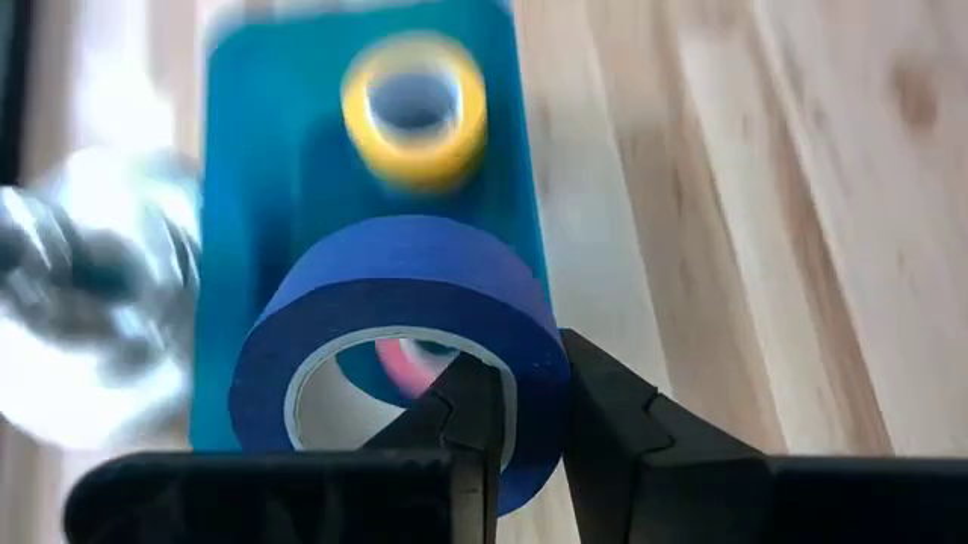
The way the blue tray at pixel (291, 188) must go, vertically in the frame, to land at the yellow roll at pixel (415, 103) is up.
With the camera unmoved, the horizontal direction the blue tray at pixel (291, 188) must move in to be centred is right.
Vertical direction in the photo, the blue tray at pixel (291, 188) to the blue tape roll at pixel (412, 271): down.
